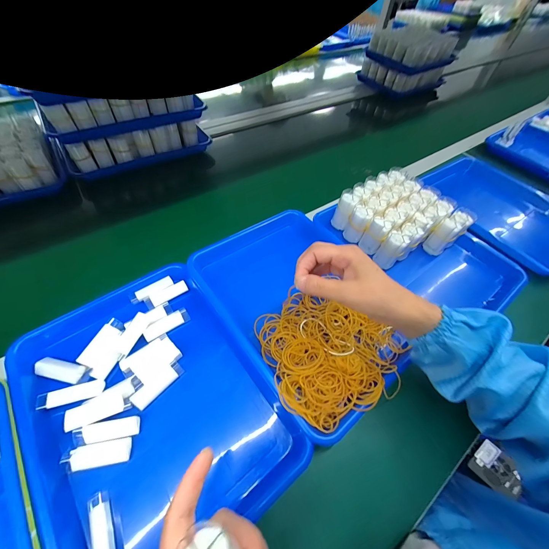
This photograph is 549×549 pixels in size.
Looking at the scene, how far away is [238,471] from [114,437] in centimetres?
14.6

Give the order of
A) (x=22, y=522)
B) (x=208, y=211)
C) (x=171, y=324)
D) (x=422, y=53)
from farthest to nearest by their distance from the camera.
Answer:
(x=422, y=53) → (x=208, y=211) → (x=171, y=324) → (x=22, y=522)

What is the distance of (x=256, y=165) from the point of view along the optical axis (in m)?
1.795

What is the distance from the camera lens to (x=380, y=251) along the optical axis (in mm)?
450

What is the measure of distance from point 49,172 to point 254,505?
700mm

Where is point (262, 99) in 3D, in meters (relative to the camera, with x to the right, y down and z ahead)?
(-0.098, -1.428, 2.068)

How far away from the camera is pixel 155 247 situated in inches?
26.74

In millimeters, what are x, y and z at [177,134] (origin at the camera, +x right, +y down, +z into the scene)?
(-249, -358, 646)

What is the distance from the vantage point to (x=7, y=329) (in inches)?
16.36

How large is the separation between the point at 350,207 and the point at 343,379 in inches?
11.62

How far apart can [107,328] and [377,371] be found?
368 millimetres

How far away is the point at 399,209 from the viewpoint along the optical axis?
45.8 centimetres

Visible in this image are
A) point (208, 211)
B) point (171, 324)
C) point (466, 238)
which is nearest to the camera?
point (171, 324)

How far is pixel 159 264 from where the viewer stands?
27.02 inches

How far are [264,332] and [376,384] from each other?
0.162 meters

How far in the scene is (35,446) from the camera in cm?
26.7

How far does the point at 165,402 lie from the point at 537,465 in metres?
0.392

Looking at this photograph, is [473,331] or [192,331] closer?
[473,331]

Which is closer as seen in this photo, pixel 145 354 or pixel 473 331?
pixel 473 331

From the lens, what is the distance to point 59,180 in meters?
0.555

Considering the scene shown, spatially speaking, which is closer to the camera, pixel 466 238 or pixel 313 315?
pixel 313 315

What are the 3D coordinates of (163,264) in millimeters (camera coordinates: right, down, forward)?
(-305, -29, 696)

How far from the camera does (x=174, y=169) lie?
2.273ft
